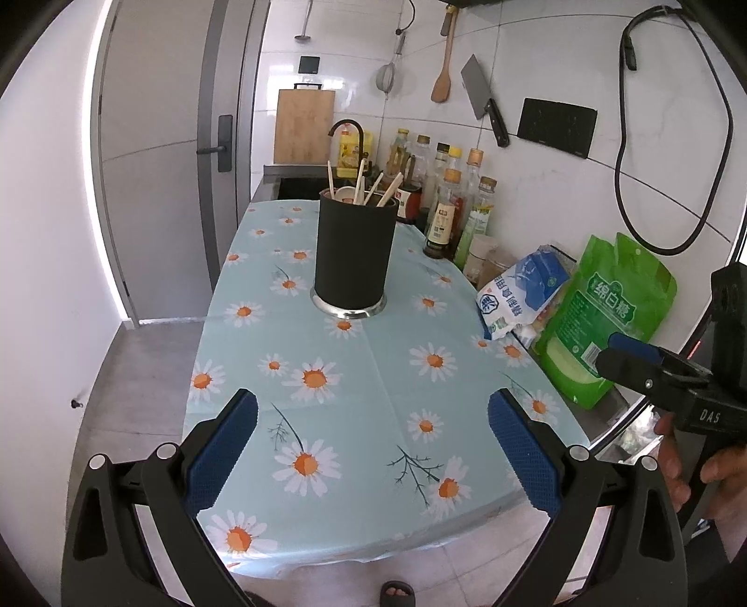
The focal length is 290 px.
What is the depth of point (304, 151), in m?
1.137
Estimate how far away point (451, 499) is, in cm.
22.0
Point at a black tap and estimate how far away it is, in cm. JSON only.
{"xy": [346, 121], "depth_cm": 95.4}
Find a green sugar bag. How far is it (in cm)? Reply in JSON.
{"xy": [621, 289], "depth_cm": 26.8}
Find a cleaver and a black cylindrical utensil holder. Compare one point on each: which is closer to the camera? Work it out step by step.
Cleaver: pixel (478, 89), depth ≈ 49.0 cm
Black cylindrical utensil holder: pixel (356, 235), depth ≈ 34.8 cm
Comparison: 34.8 < 49.0
Closer to the camera: black cylindrical utensil holder
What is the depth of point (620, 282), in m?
0.269
